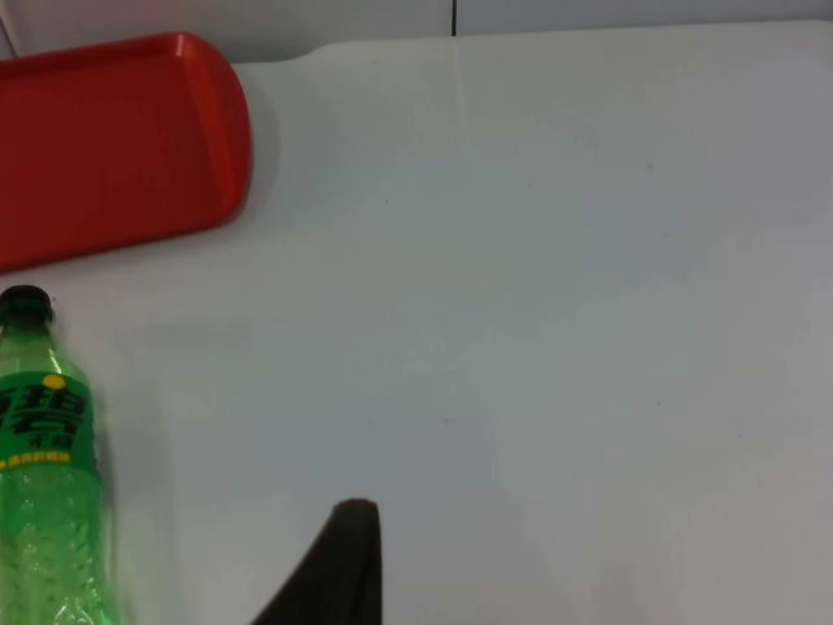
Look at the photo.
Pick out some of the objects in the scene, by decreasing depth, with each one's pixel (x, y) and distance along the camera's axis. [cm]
red plastic tray: [106, 146], 63.3 cm
green plastic bottle: [54, 568], 37.2 cm

